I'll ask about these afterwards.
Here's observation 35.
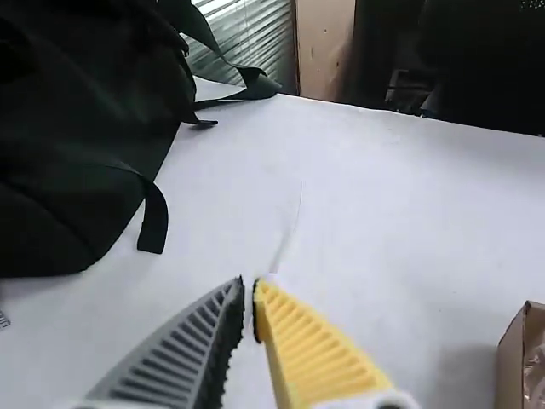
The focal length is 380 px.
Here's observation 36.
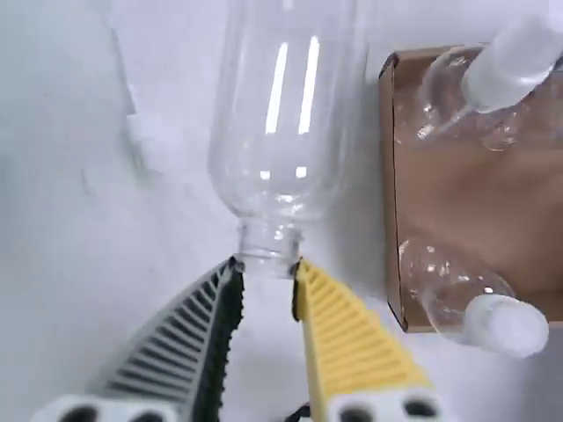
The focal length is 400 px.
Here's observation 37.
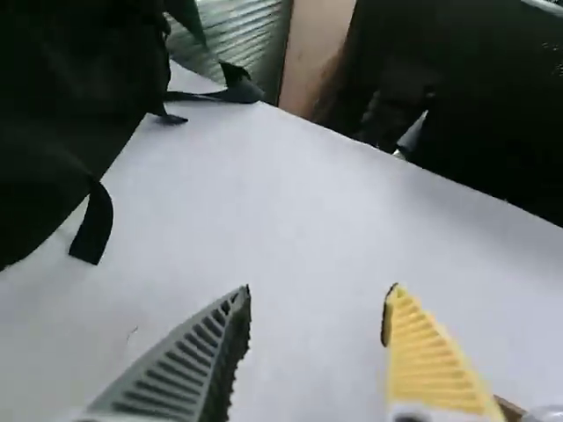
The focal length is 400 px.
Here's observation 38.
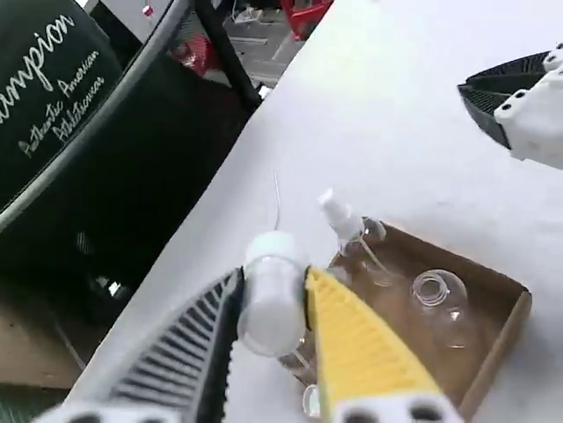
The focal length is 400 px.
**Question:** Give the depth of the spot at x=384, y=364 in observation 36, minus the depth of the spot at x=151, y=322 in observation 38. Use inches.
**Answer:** -17.1 inches.

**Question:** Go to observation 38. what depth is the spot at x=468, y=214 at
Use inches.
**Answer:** 15.7 inches.

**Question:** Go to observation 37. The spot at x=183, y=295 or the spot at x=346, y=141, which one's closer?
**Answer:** The spot at x=183, y=295.

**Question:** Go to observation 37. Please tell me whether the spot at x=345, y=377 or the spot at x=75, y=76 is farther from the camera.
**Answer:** The spot at x=75, y=76.

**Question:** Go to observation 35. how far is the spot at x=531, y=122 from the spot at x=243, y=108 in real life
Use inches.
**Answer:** 14.9 inches.

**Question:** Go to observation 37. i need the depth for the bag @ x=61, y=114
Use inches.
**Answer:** 12.9 inches.

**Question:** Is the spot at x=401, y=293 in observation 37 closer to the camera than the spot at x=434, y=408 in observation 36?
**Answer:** No.

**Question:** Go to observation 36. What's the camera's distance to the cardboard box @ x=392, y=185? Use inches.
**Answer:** 9.4 inches.

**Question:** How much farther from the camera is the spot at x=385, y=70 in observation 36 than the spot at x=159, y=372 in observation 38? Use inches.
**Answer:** 6.4 inches.

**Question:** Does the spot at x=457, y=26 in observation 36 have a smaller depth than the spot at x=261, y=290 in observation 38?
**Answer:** No.

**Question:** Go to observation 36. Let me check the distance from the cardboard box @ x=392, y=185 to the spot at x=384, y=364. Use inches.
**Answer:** 6.5 inches.

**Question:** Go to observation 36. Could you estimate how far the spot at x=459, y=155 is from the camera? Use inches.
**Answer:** 10.4 inches.

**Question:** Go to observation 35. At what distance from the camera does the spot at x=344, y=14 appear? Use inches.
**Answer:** 43.6 inches.

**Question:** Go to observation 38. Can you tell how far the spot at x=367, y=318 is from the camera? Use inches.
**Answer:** 3.7 inches.

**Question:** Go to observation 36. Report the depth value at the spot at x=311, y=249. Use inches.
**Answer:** 10.9 inches.

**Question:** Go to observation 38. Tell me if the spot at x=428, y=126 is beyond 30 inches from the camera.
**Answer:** No.

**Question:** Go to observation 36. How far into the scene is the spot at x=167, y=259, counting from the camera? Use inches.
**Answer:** 11.0 inches.

